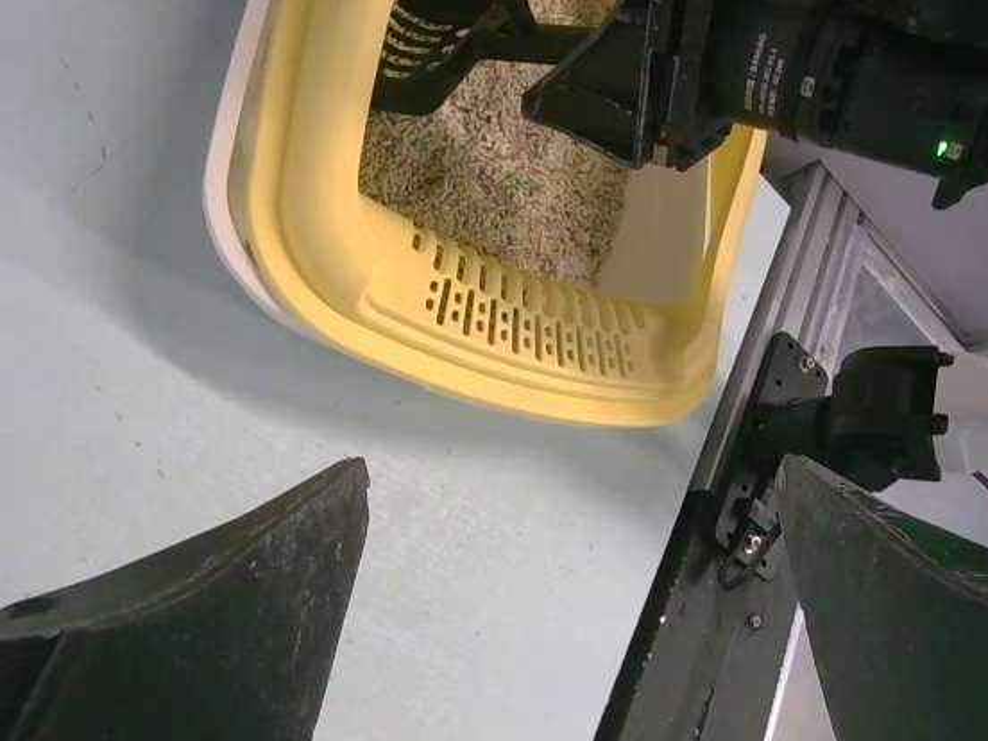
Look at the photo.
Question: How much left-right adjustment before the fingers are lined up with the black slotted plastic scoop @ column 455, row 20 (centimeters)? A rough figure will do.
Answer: left: 6

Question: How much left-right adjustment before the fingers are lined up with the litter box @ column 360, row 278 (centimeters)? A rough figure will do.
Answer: left: 9

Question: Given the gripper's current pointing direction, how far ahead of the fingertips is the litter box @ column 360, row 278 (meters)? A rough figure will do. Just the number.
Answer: 0.13

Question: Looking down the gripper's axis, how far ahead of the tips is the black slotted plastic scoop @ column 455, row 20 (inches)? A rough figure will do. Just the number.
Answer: 12

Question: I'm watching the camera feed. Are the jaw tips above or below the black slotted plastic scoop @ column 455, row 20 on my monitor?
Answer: below

